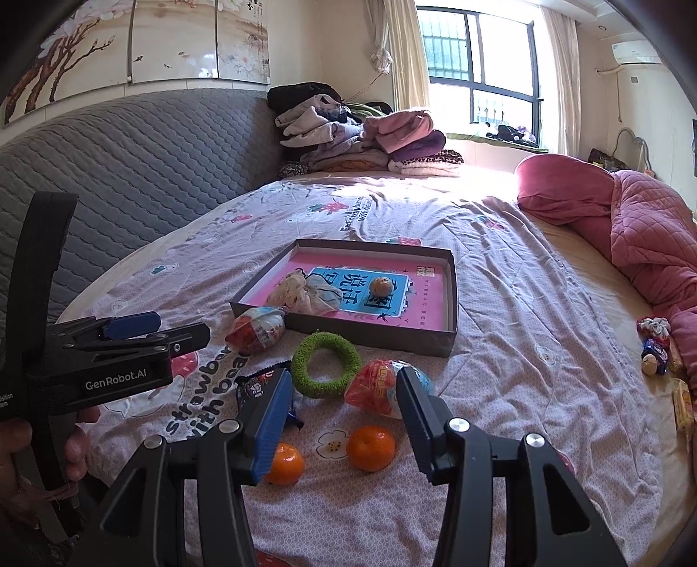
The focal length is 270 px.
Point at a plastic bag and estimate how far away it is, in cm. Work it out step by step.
Location: (371, 388)
Edges: (382, 414), (399, 360)
Size in the image = sqrt((399 - 382)**2 + (414 - 360)**2) = 57 px
Real size ~ 4.8 cm
Depth = focal length * real size / size in the image = 270 * 4.8 / 57 = 22.7 cm
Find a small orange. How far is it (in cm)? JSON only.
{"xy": [371, 443], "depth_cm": 19.0}
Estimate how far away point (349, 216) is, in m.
0.67
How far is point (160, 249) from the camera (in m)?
0.62
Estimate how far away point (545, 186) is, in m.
0.62
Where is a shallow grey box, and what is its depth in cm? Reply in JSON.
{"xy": [431, 343], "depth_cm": 28.9}
